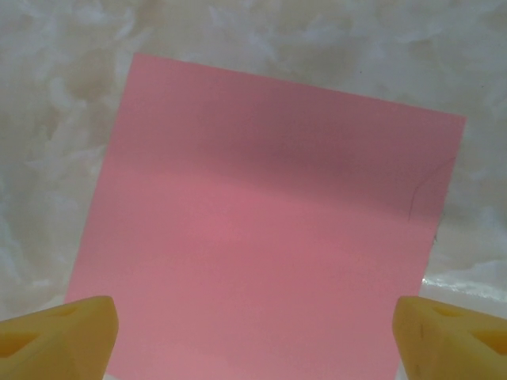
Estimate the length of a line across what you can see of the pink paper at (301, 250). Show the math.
True size ~ 18.5 cm
Endpoints: (91, 207), (422, 275)
Apparent size = sqrt((422 - 91)**2 + (275 - 207)**2) = 338 px
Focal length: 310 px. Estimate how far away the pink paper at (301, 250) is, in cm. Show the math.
Distance from the camera = focal length * true size / apparent size = 310 * 18.5 / 338 = 17.0 cm
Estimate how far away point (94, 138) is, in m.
0.187
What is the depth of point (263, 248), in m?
0.164
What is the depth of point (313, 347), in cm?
15.7
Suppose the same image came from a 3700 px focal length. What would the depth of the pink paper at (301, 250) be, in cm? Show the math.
Distance from the camera = focal length * true size / apparent size = 3700 * 18.5 / 338 = 202.5 cm
